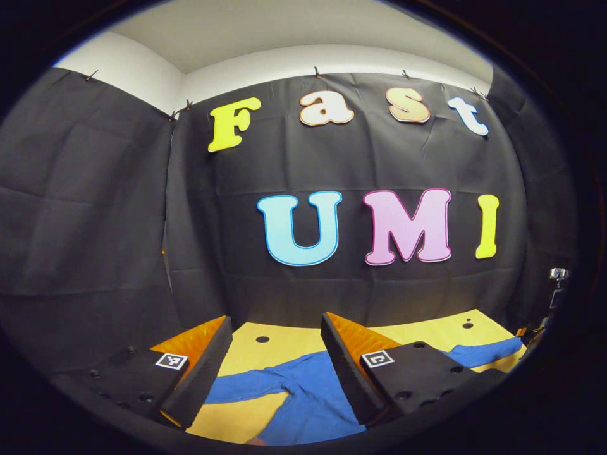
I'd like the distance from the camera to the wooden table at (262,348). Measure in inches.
22.9 inches
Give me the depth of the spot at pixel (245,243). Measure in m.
0.795 metres
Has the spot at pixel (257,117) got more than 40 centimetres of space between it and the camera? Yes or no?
Yes
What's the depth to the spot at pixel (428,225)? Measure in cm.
65.3 centimetres
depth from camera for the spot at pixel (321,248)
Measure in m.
0.732 metres
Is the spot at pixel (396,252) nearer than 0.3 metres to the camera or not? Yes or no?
No
